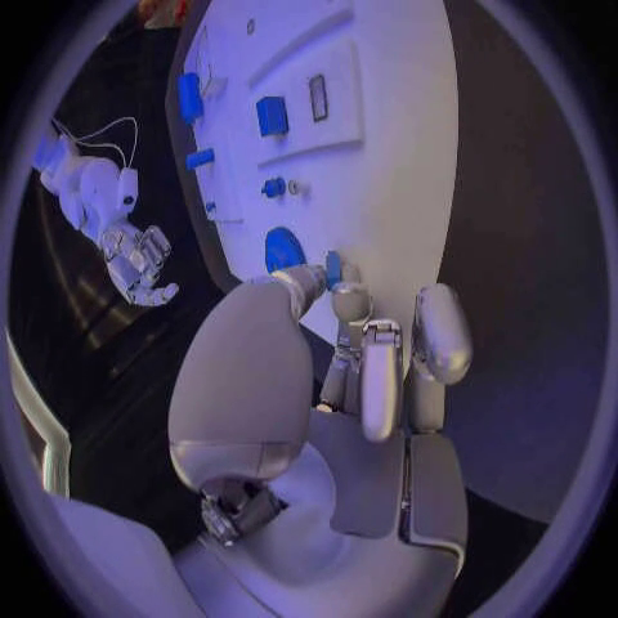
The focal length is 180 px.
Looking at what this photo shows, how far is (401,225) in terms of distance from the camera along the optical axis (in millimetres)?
93

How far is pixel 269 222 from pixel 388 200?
13.4cm

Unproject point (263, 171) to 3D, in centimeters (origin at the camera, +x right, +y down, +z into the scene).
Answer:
(-4.8, -11.1, 15.0)

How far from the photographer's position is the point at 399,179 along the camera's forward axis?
80mm

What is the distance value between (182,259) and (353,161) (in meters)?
0.66

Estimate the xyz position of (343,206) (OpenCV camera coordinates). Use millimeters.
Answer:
(23, -59, 115)

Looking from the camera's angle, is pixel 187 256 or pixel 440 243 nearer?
pixel 440 243

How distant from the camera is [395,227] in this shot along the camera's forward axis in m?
0.10

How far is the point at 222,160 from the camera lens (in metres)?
0.18

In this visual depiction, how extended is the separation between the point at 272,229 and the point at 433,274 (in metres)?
0.15

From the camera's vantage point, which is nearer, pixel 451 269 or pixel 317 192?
pixel 451 269

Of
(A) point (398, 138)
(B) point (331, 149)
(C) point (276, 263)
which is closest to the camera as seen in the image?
(A) point (398, 138)

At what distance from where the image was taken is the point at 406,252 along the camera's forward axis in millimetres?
98

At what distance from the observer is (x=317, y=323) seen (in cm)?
20.6

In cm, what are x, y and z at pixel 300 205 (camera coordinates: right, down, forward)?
(-0.9, -7.3, 14.1)

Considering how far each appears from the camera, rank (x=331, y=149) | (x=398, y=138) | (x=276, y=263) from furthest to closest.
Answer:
(x=276, y=263)
(x=331, y=149)
(x=398, y=138)

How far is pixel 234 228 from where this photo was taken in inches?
10.00

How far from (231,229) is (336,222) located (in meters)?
0.22

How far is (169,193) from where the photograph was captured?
41.0 cm

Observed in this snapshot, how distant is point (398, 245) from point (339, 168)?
0.06 metres

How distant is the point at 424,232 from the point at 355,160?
0.05 m

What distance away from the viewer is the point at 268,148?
0.12m
